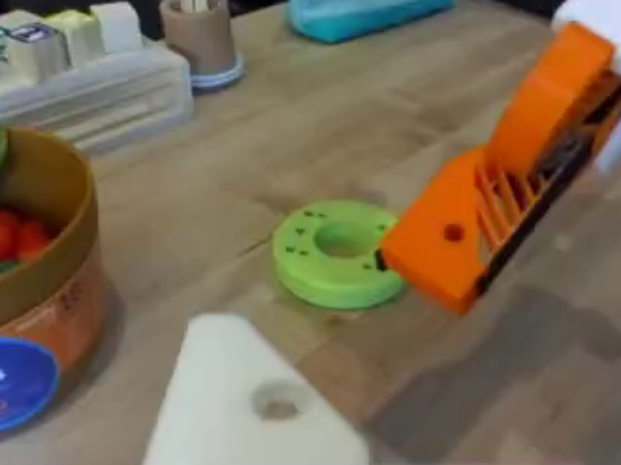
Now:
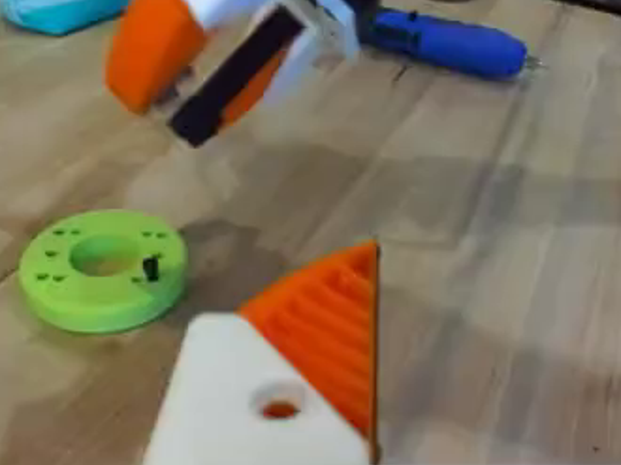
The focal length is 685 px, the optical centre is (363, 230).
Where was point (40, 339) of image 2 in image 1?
[281, 302]
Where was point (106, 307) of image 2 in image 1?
[337, 286]
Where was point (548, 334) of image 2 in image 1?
out of view
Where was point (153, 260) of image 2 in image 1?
[381, 252]
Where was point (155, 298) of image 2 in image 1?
[379, 286]
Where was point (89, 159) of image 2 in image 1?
[340, 154]
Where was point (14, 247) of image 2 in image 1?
[271, 220]
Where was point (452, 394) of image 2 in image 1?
out of view
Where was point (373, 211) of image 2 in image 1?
[600, 244]
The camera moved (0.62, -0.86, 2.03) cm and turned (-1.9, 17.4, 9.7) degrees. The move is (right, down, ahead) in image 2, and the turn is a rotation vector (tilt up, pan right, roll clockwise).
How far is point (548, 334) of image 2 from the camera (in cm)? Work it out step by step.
In image 1: out of view, so can't triangulate
Depth ≈ 40.5 cm
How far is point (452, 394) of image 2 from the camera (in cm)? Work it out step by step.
In image 1: out of view, so can't triangulate
Depth ≈ 36.1 cm
